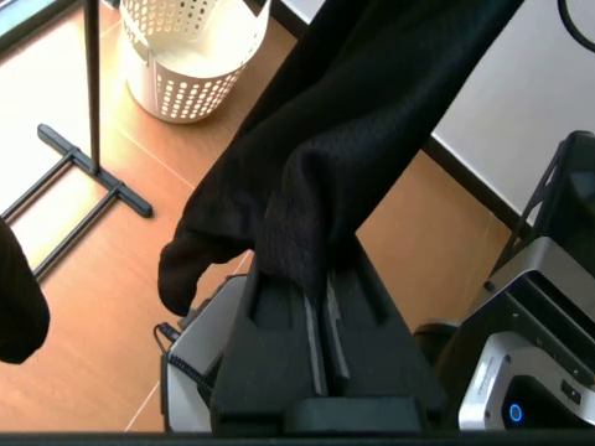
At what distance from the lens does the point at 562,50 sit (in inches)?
48.64

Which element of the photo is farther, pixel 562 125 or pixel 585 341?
pixel 562 125

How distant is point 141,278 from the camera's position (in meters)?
1.126

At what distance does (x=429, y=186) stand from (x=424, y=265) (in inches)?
13.81

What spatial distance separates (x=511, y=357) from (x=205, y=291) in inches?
36.48

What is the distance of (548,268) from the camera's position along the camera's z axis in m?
0.451

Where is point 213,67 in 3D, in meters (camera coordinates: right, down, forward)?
(-0.291, -0.539, 1.368)

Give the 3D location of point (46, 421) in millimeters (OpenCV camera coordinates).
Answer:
(-617, 490, 938)

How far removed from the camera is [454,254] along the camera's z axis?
1657 millimetres

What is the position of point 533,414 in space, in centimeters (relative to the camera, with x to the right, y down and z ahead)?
(23.8, 19.4, 41.5)

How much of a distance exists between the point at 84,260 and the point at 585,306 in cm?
109.7

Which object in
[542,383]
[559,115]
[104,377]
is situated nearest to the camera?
[542,383]

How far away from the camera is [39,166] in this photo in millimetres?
1086

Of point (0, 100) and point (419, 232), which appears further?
point (419, 232)

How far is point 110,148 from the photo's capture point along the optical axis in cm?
118.9

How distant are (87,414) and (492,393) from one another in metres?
0.987

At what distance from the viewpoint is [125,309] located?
108.4 centimetres

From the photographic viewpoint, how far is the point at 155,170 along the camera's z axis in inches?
48.44

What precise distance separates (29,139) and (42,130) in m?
0.049

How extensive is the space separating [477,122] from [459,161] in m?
0.200

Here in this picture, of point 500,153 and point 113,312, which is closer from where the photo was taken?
point 113,312

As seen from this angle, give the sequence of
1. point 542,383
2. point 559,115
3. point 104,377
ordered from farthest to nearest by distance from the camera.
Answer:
point 559,115 > point 104,377 > point 542,383

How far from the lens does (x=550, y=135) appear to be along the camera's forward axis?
1.444 metres
